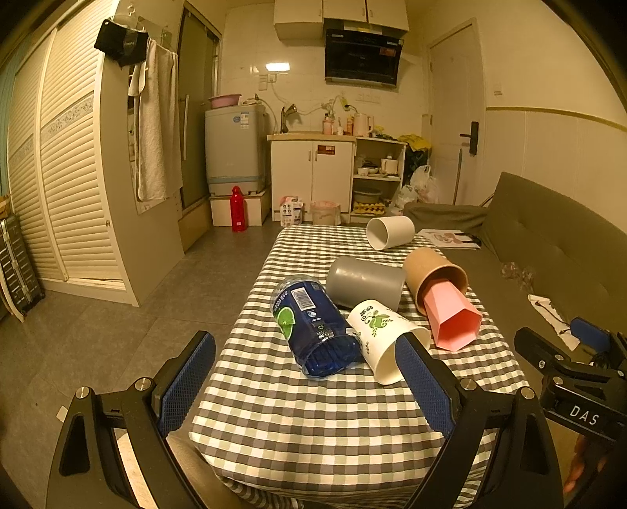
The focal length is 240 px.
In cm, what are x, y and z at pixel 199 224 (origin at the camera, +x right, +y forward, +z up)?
(-87.5, 186.9, 36.3)

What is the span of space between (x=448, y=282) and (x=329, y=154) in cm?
186.0

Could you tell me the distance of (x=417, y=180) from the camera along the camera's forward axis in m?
1.974

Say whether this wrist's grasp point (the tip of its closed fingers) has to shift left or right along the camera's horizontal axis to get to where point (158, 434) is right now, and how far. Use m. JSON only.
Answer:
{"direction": "left", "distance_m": 0.040}

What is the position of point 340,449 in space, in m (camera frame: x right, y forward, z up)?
(0.031, 0.162, -0.155)

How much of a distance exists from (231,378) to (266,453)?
93mm

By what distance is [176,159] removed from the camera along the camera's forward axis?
4.206 feet

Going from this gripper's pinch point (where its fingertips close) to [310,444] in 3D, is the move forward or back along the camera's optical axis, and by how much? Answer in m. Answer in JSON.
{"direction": "forward", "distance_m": 0.036}

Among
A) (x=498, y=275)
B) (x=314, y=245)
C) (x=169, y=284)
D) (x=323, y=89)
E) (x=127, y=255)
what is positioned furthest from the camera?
(x=323, y=89)

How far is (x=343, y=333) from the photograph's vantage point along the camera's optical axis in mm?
210

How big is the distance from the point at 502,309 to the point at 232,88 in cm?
275.0

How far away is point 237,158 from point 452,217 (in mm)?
1664

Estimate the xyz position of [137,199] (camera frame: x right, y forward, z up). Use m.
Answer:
(-0.872, 1.006, 0.358)

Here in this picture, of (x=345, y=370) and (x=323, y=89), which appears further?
(x=323, y=89)

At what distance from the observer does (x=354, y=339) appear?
21.7 cm

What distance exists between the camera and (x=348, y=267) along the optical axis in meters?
0.316

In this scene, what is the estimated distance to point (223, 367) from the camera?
9.46 inches

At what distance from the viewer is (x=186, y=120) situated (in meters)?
1.382

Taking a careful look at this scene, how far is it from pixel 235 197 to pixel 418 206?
1396 mm

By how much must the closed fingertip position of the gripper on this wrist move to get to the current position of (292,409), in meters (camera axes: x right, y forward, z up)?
(-0.010, 0.070, -0.099)

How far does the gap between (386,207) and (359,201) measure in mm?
283

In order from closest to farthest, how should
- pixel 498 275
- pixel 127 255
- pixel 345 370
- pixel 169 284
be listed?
1. pixel 345 370
2. pixel 498 275
3. pixel 127 255
4. pixel 169 284

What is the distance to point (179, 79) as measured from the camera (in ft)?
3.701

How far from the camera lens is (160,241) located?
126.5 centimetres

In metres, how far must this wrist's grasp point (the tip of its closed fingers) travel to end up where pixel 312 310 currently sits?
0.107

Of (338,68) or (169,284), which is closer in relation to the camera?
(169,284)
